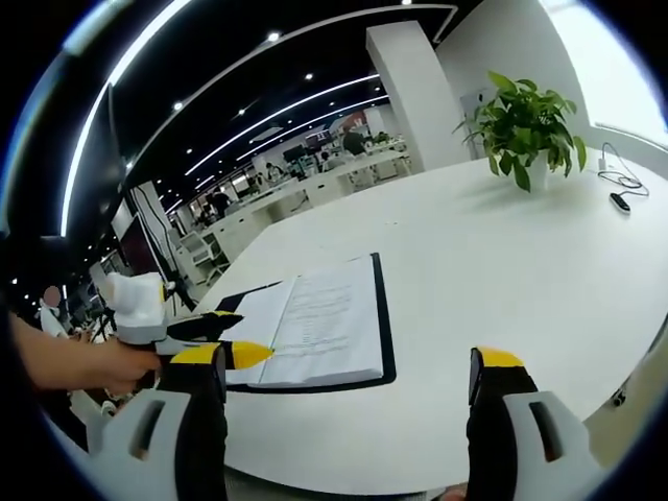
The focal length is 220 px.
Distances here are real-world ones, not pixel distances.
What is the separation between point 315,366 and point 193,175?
6.47m

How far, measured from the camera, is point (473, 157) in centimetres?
263.6

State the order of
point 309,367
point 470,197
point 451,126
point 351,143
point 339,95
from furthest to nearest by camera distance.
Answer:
point 339,95
point 351,143
point 451,126
point 470,197
point 309,367

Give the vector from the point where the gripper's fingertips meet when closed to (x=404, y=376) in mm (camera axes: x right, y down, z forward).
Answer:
(69, 82, 101)

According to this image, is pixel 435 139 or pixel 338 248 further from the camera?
pixel 435 139

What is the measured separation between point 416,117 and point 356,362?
2.86 m

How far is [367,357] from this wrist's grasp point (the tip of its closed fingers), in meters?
0.15

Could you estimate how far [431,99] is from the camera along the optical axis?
2.10 meters

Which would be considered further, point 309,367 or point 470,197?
point 470,197

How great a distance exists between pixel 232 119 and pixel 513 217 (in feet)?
16.79

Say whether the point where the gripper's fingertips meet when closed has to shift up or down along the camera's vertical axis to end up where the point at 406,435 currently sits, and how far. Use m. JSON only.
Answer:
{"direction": "down", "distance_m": 0.121}

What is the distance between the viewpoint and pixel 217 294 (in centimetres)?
66.4

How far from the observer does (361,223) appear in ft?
2.33

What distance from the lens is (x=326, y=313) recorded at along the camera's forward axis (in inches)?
14.53

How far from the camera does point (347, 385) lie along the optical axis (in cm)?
24.2

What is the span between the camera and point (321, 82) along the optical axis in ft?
12.72

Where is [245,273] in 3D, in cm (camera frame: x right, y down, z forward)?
(-34.4, 6.7, 72.4)

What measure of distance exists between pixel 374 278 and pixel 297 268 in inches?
10.08

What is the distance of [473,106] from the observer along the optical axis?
2.29 metres

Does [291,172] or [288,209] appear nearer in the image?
[288,209]

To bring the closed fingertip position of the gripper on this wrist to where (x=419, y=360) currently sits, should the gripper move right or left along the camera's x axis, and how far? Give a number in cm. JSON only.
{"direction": "right", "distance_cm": 8.9}

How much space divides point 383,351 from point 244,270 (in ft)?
2.10

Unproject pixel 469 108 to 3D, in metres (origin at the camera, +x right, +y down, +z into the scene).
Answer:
(1.929, -2.251, 2.396)

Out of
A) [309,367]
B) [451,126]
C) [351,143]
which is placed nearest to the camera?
[309,367]

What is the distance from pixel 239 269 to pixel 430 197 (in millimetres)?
751

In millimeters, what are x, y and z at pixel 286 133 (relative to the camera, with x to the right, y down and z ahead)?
(-1647, -3557, 5568)

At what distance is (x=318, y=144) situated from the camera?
15.776ft
